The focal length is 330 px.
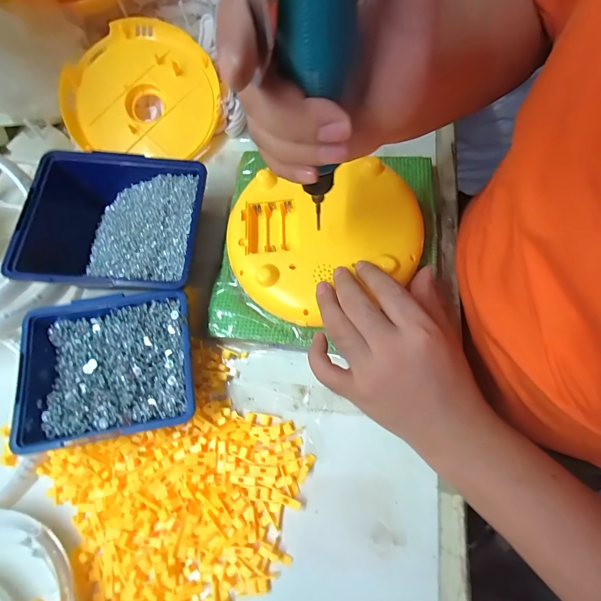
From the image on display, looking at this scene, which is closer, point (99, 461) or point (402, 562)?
point (402, 562)

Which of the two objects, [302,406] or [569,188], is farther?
[302,406]

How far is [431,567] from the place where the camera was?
0.25 m

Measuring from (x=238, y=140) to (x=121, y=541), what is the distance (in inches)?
17.04

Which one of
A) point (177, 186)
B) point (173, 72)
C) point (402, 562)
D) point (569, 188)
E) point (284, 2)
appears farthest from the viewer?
point (173, 72)

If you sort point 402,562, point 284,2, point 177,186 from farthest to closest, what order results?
point 177,186 → point 402,562 → point 284,2

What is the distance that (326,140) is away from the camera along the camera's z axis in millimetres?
158

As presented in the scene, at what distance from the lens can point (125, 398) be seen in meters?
0.28

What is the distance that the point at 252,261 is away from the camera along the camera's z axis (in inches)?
11.60

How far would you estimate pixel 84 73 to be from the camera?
40.6cm

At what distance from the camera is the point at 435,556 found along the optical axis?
9.89 inches

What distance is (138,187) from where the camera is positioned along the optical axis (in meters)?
0.36

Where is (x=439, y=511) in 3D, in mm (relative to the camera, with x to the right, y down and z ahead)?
(113, 171, 262)

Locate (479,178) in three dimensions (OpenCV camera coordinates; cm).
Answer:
(52.3, -35.8, 95.7)

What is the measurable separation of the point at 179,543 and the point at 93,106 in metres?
0.48

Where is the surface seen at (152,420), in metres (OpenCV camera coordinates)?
(-0.121, 0.098, 0.267)

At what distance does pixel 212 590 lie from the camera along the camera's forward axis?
0.841 ft

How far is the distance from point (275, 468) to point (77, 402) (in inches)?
6.99

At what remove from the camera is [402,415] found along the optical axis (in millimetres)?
232

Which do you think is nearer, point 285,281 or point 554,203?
point 554,203

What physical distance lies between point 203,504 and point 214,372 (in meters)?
0.11

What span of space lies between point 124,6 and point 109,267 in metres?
0.42

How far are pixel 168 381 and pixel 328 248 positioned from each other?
0.601 feet
